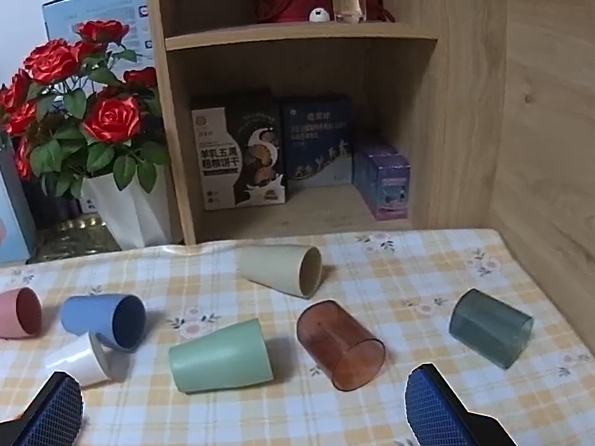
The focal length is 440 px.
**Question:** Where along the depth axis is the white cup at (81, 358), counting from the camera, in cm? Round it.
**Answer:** 47 centimetres

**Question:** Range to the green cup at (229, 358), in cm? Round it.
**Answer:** 45 centimetres

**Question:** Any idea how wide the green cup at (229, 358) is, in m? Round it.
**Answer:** 0.06 metres

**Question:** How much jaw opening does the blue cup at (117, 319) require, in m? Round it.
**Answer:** 0.06 metres

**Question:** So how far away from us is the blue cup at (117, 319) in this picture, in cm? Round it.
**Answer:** 55 centimetres

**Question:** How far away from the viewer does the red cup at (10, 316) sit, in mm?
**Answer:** 547 millimetres

